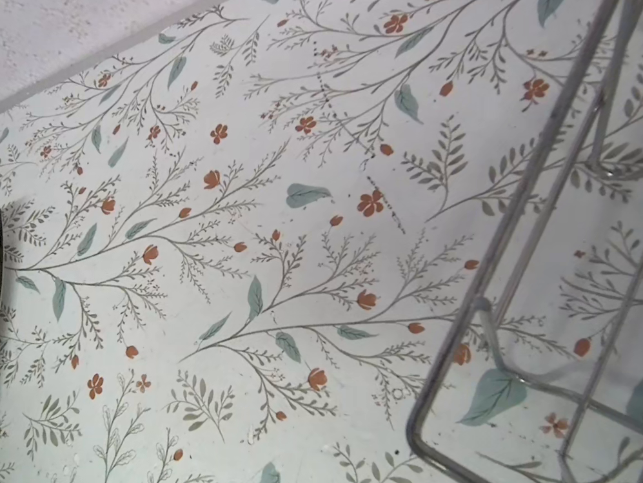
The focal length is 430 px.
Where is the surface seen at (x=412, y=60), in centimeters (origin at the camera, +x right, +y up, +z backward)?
(5.7, 11.3, -33.0)

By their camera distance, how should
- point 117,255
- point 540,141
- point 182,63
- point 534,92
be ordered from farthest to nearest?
1. point 182,63
2. point 117,255
3. point 534,92
4. point 540,141

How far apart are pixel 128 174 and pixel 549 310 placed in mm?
323

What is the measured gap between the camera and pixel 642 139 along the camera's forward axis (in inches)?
10.66

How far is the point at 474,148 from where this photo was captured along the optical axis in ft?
0.96

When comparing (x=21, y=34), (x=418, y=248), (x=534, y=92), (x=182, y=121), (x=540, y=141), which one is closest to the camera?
(x=540, y=141)

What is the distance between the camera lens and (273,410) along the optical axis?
0.26m

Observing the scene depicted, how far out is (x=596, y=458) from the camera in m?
0.22

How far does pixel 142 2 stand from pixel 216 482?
1.456 feet

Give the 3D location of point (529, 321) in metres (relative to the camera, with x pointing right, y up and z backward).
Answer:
(0.102, -0.040, -0.247)

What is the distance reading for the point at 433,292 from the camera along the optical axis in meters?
0.26

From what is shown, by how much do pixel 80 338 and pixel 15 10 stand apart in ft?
1.16

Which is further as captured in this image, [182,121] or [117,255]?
[182,121]

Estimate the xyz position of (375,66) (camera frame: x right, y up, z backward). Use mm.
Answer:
(34, 114, -337)

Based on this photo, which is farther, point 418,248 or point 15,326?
point 15,326

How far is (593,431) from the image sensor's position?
223 millimetres

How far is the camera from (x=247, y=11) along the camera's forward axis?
40.1 centimetres

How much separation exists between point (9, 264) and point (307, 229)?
0.30m

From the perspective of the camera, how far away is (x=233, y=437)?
25.6 centimetres

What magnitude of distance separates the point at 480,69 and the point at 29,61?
0.48 m

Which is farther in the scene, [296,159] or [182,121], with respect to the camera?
[182,121]

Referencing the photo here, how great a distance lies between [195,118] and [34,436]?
0.917 ft

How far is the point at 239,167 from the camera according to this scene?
0.34m
